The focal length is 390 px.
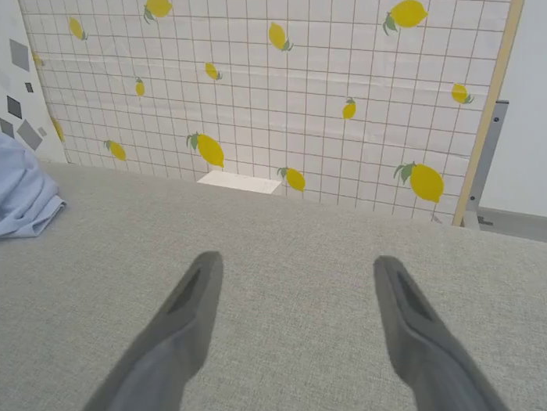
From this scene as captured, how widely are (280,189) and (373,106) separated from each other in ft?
1.067

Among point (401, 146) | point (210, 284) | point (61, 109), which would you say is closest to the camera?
point (210, 284)

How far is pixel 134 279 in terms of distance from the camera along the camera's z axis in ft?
1.159

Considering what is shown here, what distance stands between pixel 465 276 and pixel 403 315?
31.5cm

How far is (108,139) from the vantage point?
1.228 m

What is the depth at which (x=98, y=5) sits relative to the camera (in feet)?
3.376

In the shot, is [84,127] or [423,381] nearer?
[423,381]

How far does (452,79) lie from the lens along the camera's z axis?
2.656 ft

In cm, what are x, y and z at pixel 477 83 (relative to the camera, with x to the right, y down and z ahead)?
(42.2, -25.1, 79.5)

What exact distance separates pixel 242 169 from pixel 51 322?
81.7 centimetres

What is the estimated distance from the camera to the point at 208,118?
1.063 meters

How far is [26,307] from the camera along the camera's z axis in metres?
0.325

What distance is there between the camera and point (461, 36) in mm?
771

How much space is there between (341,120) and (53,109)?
921 mm

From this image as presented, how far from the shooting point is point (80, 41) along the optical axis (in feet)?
3.603

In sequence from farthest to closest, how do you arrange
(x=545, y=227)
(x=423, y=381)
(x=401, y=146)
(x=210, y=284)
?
(x=545, y=227)
(x=401, y=146)
(x=210, y=284)
(x=423, y=381)

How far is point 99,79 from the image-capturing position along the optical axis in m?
1.133

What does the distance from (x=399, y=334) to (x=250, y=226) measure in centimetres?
35.8

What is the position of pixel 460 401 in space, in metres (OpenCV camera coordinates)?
(0.032, 0.034, 0.063)

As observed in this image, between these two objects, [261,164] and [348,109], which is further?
[261,164]

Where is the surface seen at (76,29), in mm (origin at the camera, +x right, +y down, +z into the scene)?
(-536, -479, 1085)

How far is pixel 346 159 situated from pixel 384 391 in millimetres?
770

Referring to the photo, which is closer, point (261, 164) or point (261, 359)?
point (261, 359)
